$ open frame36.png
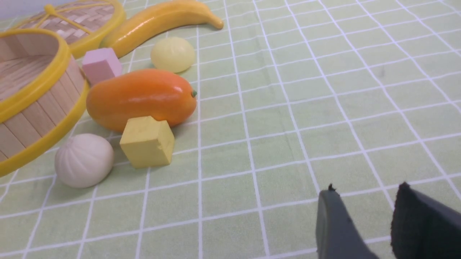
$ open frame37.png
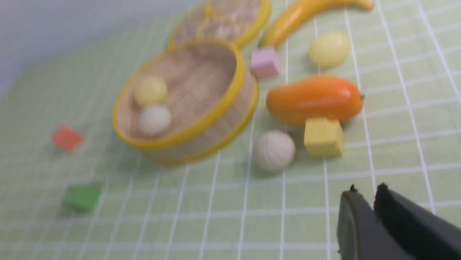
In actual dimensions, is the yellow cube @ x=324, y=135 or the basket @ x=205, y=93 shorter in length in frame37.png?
The yellow cube
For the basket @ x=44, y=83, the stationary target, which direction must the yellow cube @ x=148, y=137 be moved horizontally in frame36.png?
Left
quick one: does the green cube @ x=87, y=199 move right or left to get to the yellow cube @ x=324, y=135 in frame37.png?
Right
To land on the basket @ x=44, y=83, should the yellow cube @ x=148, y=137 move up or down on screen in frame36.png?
Up
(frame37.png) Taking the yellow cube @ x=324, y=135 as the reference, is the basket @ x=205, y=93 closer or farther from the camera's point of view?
Farther
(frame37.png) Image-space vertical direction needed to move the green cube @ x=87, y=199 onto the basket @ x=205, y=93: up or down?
Up
